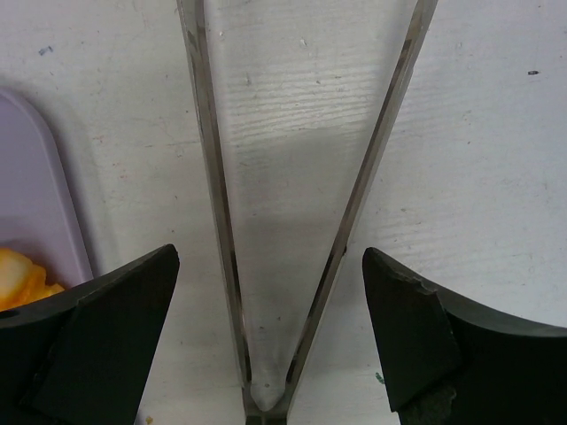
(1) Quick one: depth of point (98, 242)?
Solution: 178 mm
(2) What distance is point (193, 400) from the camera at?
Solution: 196 mm
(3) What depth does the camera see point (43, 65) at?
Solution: 162 mm
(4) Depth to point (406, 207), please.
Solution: 168 mm
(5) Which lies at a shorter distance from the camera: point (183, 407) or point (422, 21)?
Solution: point (422, 21)
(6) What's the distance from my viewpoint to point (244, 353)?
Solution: 188 mm
